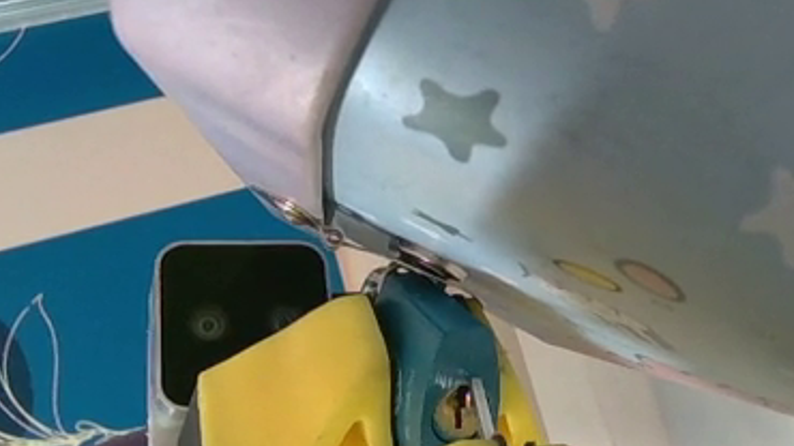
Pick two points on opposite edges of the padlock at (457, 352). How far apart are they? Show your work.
Actual size ≈ 1.5 cm
Opposite edges: (392, 365), (498, 345)
Apparent size = √((498 - 392)² + (365 - 345)²) = 108 px
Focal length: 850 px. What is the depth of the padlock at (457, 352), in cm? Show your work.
Depth = focal length · actual size / apparent size = 850 · 1.5 / 108 = 11.8 cm
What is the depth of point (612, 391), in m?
0.482
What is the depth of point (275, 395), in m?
0.119
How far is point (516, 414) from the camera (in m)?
0.121
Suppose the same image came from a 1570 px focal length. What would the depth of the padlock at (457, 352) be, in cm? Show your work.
Depth = focal length · actual size / apparent size = 1570 · 1.5 / 108 = 21.8 cm
